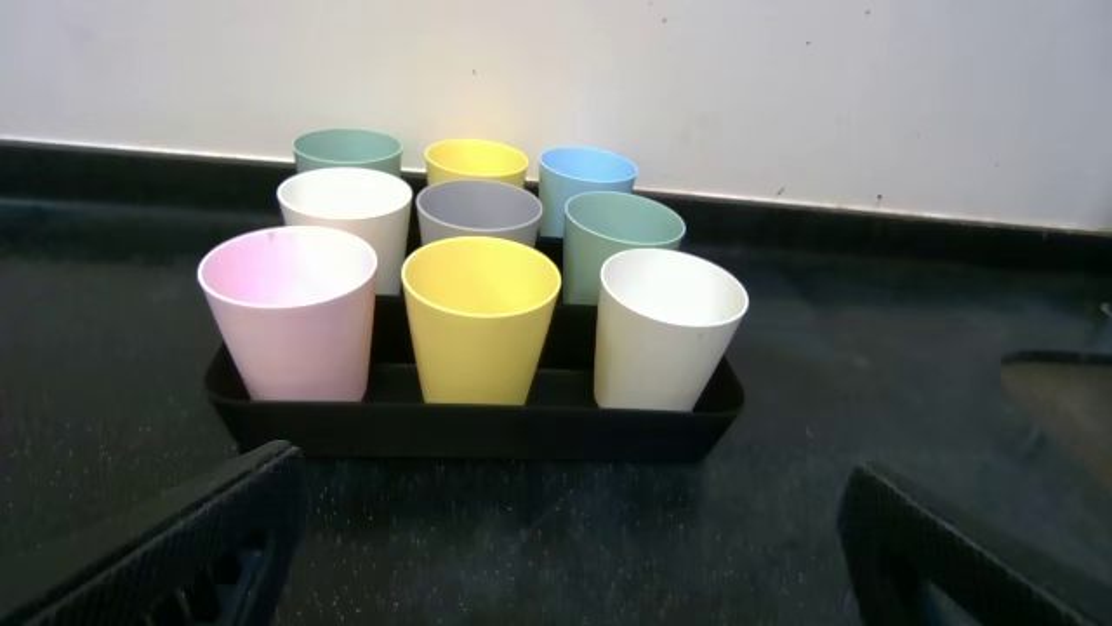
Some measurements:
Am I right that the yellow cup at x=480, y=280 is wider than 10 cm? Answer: No.
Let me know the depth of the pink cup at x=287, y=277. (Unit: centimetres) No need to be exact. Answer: 29
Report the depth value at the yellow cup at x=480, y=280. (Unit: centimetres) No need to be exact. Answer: 31
